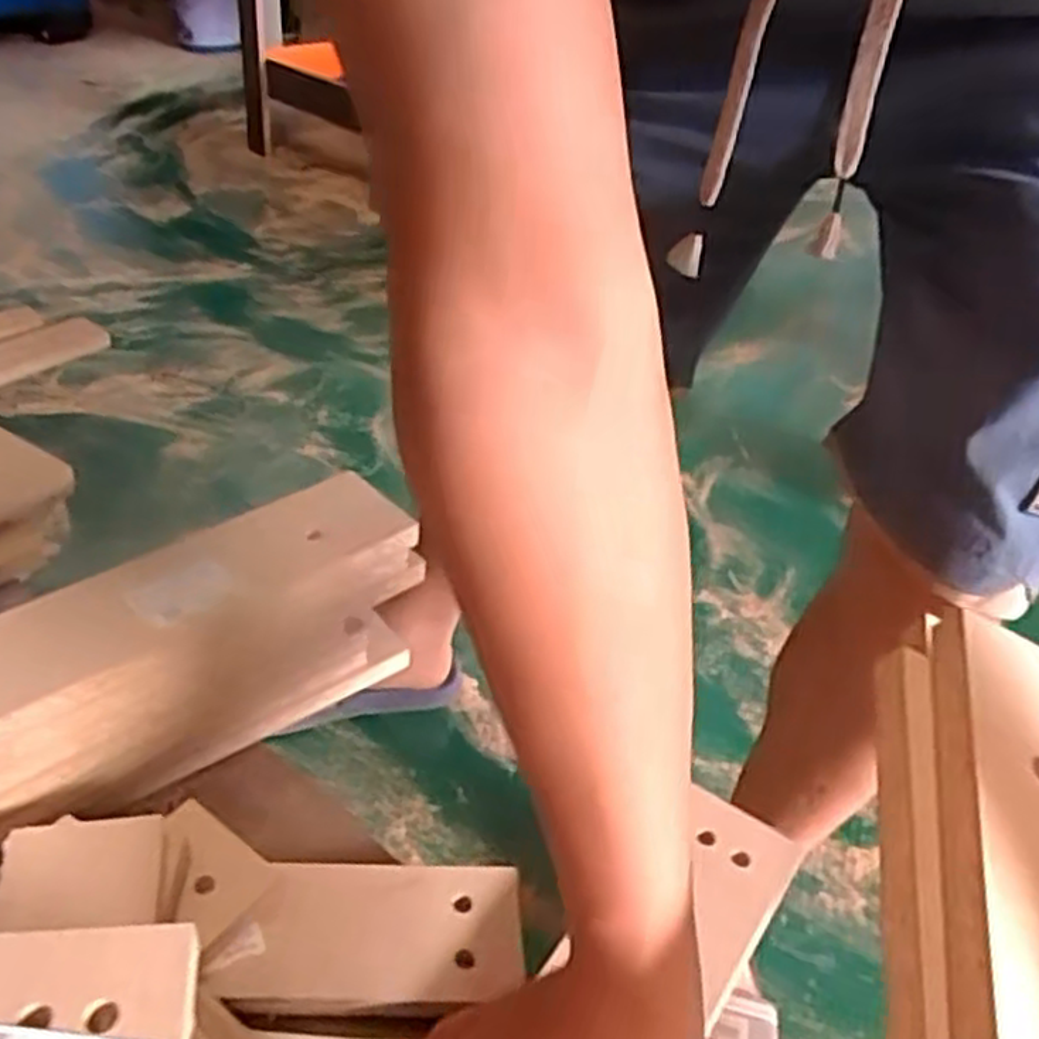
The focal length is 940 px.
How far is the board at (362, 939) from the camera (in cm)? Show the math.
Edges: (201, 961), (524, 961)
Real size ~ 17.9 cm
Apparent size = 524 - 201 = 323 px
Depth = focal length * real size / apparent size = 940 * 17.9 / 323 = 52.1 cm
